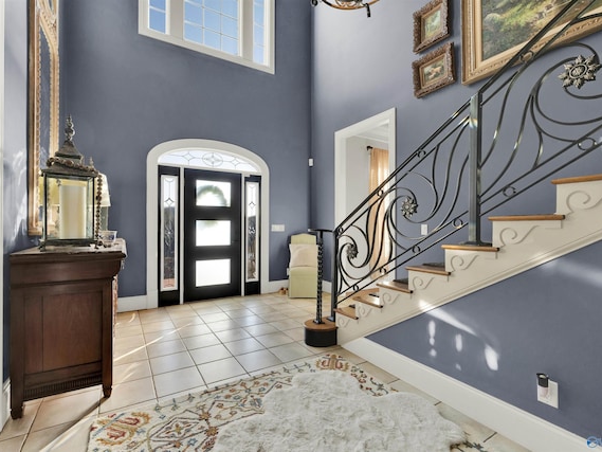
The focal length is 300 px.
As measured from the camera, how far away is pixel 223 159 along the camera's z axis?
4769 millimetres

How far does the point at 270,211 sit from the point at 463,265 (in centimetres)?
363

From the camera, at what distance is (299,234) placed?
17.6 ft

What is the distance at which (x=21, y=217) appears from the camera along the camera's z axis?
2.00 m

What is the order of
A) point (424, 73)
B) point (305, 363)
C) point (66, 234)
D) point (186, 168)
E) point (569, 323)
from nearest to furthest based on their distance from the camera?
point (569, 323), point (66, 234), point (305, 363), point (424, 73), point (186, 168)

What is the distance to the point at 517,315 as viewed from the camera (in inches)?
68.2

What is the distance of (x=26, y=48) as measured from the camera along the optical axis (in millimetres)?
2032

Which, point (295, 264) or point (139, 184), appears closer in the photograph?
point (139, 184)

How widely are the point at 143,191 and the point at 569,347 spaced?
15.0ft

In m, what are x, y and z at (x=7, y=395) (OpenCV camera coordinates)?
(-1.82, 1.05, 1.77)

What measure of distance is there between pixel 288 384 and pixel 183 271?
2.80 meters

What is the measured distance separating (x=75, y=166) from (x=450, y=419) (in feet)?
9.64

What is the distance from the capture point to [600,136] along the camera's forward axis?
2.24m

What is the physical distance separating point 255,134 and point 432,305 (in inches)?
157

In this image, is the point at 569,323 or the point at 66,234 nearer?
the point at 569,323

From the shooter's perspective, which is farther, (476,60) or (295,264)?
(295,264)

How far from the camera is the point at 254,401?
2021 mm

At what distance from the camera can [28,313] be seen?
1754 mm

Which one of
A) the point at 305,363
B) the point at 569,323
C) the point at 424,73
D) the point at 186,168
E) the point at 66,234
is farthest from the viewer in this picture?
the point at 186,168

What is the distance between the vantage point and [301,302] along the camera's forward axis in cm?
461

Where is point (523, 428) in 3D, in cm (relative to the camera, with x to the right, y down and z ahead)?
(122, 112, 169)

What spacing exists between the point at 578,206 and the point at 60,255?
9.31 feet

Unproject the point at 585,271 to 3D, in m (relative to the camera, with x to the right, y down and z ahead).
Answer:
(1.39, 0.22, 1.51)
